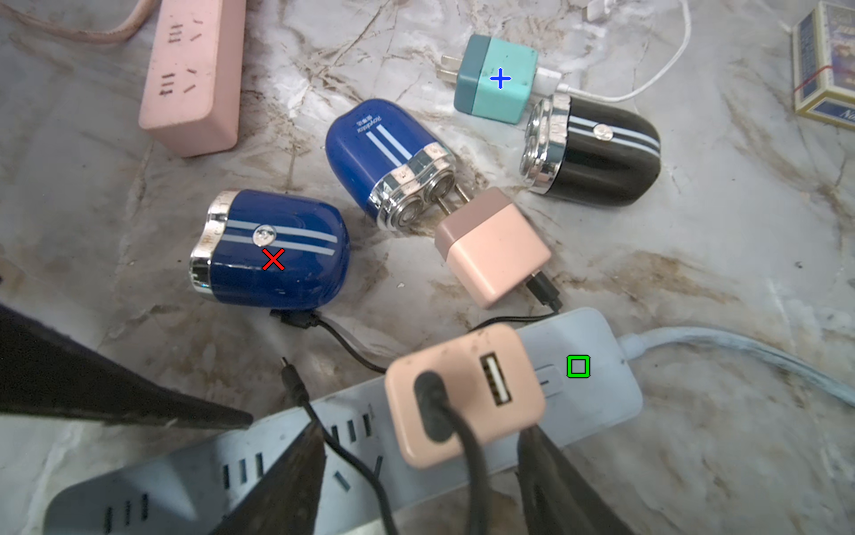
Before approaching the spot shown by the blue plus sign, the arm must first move 1.8 inches right and 4.0 inches up.
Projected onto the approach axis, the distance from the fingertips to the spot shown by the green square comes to 1.2 inches.
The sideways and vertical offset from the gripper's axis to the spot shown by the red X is 2.7 inches left and 1.1 inches up.
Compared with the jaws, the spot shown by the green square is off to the right.
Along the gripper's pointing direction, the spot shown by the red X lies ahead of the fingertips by 2.4 inches.
